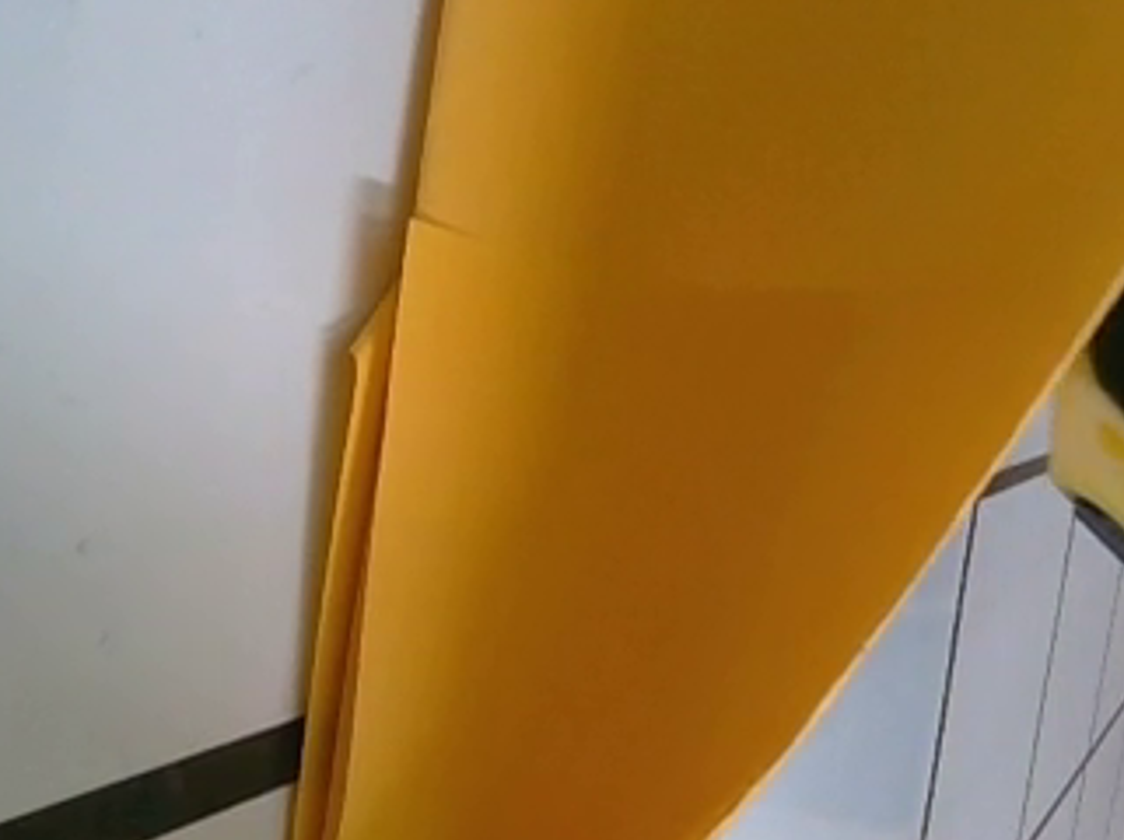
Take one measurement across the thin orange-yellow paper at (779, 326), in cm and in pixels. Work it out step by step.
Real size ≈ 3.8 cm
Opposite edges: (435, 86), (986, 471)
Size in the image = sqrt((986 - 435)^2 + (471 - 86)^2) = 672 px
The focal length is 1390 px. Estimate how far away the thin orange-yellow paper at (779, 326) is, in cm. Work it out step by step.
Depth = focal length * real size / size in the image = 1390 * 3.8 / 672 = 7.9 cm
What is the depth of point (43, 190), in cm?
5.9
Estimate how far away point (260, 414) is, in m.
0.074
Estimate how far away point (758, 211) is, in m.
0.079
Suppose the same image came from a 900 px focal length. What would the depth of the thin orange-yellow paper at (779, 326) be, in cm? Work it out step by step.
Depth = focal length * real size / size in the image = 900 * 3.8 / 672 = 5.1 cm
